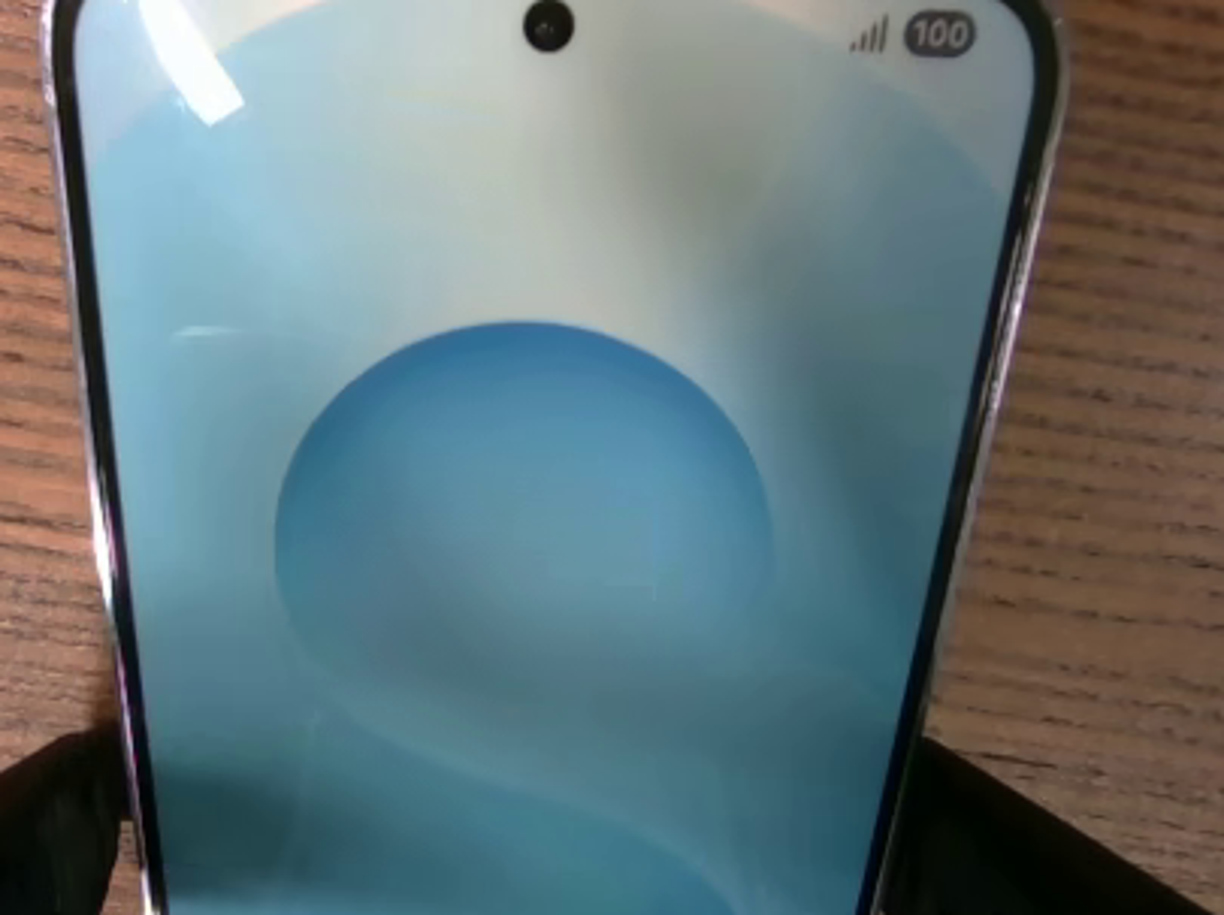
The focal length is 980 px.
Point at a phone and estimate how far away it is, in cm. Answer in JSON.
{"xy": [551, 215], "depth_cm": 7.3}
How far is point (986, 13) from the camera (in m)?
0.070
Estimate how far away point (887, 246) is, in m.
0.074
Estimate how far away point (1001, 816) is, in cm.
7.6
